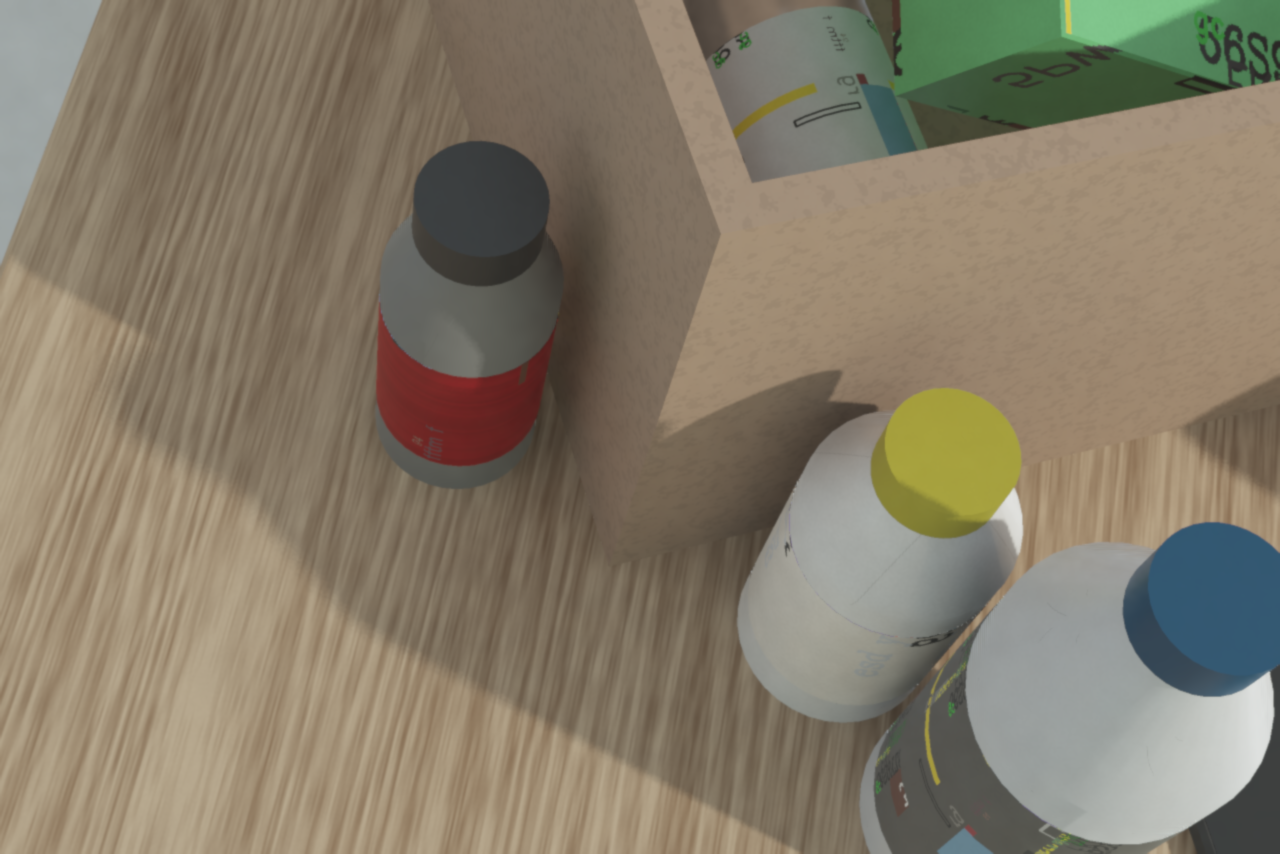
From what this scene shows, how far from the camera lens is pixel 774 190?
367 mm

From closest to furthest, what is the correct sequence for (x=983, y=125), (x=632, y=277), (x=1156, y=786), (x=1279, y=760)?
(x=1156, y=786)
(x=632, y=277)
(x=1279, y=760)
(x=983, y=125)

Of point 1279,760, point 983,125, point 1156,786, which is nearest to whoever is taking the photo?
point 1156,786

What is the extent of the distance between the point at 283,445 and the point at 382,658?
65 millimetres

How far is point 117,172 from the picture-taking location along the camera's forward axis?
0.544 metres

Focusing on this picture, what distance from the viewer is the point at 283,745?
1.577ft

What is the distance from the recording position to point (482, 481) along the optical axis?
515 mm

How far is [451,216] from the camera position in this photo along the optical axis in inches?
16.68

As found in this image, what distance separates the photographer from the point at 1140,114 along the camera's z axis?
387 millimetres

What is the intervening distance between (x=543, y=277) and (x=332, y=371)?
0.338 ft

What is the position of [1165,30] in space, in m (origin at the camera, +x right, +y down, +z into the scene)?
(0.120, -0.091, 0.444)

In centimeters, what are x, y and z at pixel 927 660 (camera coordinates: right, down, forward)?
(6.9, 5.6, 46.6)

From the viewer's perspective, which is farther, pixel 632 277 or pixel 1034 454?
pixel 1034 454

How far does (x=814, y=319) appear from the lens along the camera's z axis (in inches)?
16.11

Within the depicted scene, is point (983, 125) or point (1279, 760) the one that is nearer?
point (1279, 760)

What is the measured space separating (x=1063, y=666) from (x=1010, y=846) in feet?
0.195

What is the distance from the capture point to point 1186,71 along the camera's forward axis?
1.468 feet

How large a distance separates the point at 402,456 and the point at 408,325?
70 mm

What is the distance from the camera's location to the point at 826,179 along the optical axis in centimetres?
37.0

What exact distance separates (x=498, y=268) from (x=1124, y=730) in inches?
6.46

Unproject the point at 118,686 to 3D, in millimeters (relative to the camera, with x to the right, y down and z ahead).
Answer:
(-129, 64, 481)

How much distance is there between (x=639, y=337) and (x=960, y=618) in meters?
0.097

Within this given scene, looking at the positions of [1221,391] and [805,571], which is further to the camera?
[1221,391]
